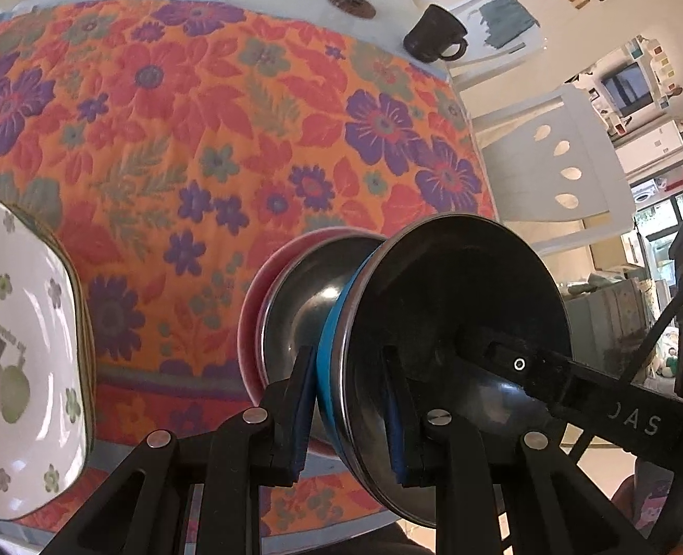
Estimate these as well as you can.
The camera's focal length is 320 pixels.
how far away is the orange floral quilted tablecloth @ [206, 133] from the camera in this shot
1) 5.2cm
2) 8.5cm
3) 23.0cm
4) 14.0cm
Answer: 3
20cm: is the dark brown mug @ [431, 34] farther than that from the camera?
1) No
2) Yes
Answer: 2
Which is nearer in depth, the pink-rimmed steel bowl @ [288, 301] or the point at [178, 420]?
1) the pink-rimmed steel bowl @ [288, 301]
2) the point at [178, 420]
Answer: 1
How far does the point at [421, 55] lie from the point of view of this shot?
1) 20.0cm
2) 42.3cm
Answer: 2
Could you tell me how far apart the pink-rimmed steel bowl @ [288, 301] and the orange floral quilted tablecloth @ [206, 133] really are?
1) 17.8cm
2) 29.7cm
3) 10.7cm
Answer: 1
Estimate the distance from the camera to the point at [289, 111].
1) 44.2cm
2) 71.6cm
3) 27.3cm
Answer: 3
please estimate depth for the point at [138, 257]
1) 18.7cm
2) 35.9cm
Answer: 1
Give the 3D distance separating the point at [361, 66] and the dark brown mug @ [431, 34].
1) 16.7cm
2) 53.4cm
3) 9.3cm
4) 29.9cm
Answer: 1
